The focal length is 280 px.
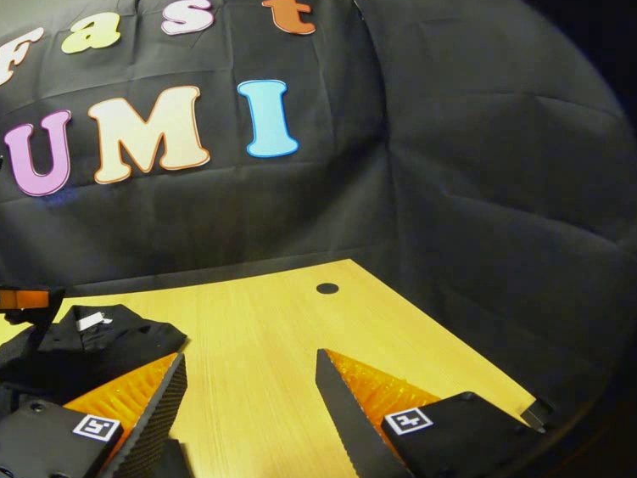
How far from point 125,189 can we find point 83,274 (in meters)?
0.370

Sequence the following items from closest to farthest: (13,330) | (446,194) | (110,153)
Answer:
(13,330)
(110,153)
(446,194)

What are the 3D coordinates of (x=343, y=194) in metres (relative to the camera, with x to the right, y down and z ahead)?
(0.094, -0.177, 0.966)

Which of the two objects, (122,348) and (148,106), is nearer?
(122,348)

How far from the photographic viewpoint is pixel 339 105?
868 mm

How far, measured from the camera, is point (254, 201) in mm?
848

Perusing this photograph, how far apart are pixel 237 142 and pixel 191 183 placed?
202 mm

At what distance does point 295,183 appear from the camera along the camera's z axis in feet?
2.896

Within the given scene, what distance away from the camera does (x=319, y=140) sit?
87.3 centimetres

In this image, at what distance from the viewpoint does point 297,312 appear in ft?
1.730

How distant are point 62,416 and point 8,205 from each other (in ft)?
3.526

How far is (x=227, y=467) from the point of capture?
18.9 centimetres

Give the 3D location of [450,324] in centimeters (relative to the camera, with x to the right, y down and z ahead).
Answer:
(50.4, 32.9, 89.9)

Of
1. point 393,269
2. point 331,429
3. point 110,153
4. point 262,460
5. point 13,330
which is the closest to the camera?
point 262,460

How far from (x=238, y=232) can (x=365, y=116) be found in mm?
643

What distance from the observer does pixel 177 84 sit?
657 millimetres

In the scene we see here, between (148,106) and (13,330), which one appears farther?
(148,106)

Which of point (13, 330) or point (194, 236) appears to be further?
point (194, 236)

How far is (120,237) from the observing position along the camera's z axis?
0.710 meters

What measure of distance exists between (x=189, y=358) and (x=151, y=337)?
10.0cm

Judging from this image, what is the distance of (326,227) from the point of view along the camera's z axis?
97.4cm

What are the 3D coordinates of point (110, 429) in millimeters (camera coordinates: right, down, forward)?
(-58, 67, 47)

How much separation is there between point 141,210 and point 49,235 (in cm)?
36.6
